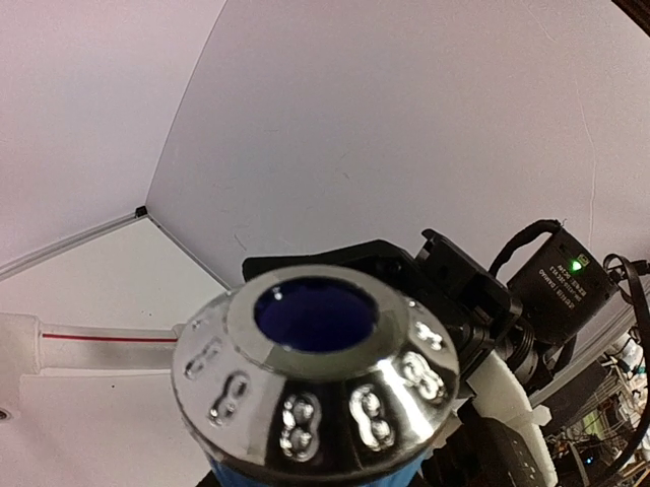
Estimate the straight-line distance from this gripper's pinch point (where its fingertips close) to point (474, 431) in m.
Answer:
0.058

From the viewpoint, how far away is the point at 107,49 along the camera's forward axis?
46.4 cm

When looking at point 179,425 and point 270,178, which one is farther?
point 270,178

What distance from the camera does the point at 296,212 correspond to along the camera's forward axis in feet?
2.341

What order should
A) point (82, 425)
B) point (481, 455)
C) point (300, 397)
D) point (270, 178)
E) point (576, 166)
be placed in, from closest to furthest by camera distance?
point (300, 397) < point (481, 455) < point (82, 425) < point (576, 166) < point (270, 178)

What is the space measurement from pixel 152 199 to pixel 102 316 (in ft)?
1.263

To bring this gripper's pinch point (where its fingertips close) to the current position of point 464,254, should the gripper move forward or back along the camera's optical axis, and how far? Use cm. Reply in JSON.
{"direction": "forward", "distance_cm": 6.6}

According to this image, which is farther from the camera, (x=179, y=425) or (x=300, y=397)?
(x=179, y=425)

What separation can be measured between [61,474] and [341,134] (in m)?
0.741

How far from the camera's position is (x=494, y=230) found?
0.577 meters

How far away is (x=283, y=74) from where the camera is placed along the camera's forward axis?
626 millimetres

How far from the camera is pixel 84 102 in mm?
497

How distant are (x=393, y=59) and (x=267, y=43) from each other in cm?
25.5

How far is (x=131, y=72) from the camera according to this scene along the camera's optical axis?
0.549m

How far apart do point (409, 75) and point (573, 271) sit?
0.495 meters

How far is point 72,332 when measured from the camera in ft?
0.508

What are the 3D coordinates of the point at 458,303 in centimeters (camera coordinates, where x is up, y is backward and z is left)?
(-2.9, -13.9, -6.1)

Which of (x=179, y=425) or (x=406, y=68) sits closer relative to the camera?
(x=179, y=425)

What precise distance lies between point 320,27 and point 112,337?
2.024 ft

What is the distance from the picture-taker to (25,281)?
0.506 metres

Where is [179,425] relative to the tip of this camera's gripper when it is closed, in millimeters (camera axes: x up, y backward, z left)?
(-267, -401, 233)

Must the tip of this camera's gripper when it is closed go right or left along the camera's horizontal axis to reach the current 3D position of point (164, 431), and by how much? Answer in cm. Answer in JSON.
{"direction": "left", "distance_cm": 25.2}

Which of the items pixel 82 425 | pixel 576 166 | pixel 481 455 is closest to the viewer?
pixel 481 455

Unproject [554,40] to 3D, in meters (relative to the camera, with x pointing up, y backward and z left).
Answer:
(0.335, -0.426, -0.403)

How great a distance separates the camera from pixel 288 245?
2.444 feet

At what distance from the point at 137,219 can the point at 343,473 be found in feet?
2.982

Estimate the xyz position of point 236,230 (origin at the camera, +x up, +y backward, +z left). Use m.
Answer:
(0.015, -0.783, 0.186)
